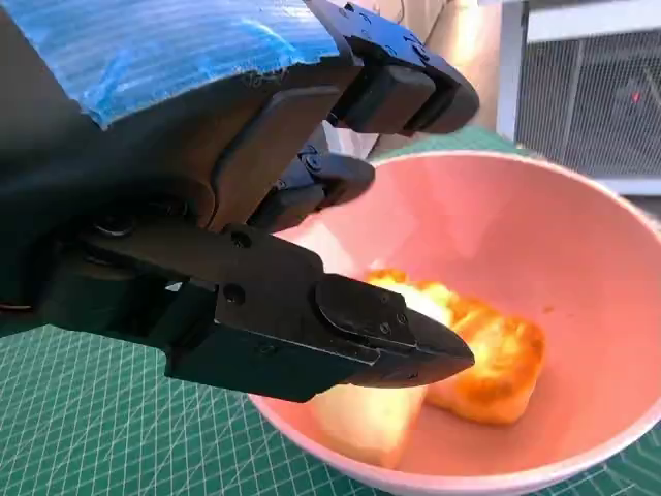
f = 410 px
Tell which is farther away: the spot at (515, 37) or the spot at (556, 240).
the spot at (515, 37)
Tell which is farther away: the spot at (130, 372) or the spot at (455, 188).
the spot at (130, 372)
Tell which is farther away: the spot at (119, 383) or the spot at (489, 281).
the spot at (119, 383)
